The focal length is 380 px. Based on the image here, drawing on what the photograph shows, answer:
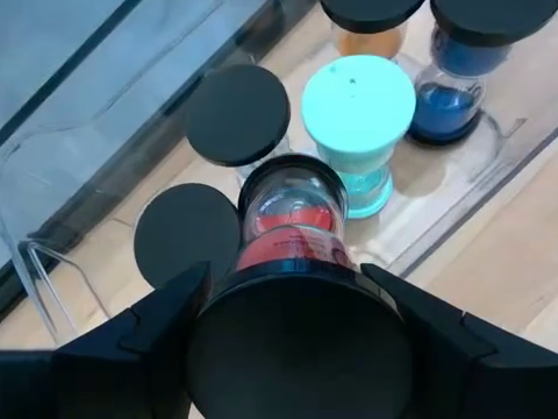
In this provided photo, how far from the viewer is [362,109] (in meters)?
0.148

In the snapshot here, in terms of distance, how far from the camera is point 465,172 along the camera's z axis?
23.7 centimetres

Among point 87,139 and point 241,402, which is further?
point 87,139

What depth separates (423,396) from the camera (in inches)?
2.85

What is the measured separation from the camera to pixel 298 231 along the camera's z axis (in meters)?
0.097

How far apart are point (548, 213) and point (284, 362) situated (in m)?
0.213

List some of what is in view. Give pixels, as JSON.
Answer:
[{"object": "red sand timer", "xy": [292, 221]}]

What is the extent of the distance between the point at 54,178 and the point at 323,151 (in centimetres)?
22.4

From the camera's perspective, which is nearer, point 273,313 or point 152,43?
point 273,313

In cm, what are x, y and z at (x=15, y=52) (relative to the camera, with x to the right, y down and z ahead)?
(-117.3, -69.8, 157.2)

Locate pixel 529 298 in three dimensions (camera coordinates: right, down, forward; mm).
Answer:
(134, 48, 212)

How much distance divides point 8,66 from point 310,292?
2.016 metres

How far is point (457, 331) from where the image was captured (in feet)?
0.224

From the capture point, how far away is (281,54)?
28.3 cm

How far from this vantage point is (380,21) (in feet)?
0.520

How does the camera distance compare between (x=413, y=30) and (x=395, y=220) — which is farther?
(x=413, y=30)

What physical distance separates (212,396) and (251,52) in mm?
255

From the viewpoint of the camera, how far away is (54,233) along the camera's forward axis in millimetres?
261
